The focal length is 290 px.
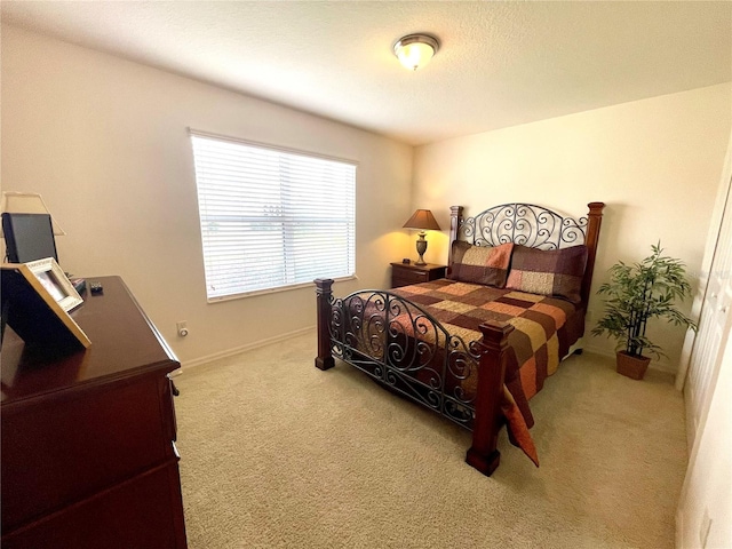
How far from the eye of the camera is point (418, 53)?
1.76 m

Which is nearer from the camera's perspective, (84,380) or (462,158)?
(84,380)

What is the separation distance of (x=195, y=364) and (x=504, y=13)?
3276 millimetres

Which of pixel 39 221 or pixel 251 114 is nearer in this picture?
pixel 39 221

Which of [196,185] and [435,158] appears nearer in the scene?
[196,185]

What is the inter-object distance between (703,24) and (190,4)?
2.69 m

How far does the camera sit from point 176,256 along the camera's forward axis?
95.5 inches

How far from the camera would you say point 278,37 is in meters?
1.74

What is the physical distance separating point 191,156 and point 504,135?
126 inches

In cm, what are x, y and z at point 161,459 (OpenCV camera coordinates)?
(-53, 48, 77)

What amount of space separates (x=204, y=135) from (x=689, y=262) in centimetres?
414

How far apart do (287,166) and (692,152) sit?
11.4 ft

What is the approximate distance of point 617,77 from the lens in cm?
214

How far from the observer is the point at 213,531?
1.26 m

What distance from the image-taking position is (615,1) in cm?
142

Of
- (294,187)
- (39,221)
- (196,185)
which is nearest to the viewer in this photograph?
(39,221)

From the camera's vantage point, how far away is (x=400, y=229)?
14.1 ft

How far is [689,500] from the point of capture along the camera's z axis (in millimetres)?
1211

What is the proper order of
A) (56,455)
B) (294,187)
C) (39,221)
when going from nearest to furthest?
1. (56,455)
2. (39,221)
3. (294,187)

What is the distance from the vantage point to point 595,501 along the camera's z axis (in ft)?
4.64

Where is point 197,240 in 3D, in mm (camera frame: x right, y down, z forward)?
(-1435, -287, 2506)

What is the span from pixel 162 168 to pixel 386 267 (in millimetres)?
2774

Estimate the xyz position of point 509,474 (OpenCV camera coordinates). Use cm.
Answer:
(76, 105, 156)
